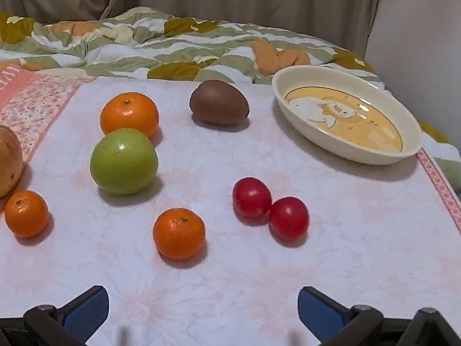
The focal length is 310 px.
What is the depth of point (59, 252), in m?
0.216
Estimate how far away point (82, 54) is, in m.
0.852
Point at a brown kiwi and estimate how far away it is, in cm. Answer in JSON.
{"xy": [219, 102], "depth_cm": 30.3}
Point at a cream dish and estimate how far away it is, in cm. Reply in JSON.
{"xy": [341, 151], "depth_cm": 27.9}
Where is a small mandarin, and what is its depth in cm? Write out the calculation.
Position in the image: (180, 233)
Opposite edges: (179, 207), (179, 261)
Size in pixels = 261 − 207 = 54 px
Physical size ≈ 3.7 cm
Distance from the camera = focal length × physical size ÷ size in pixels = 310 × 3.7 ÷ 54 = 21.2 cm
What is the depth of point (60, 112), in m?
0.337
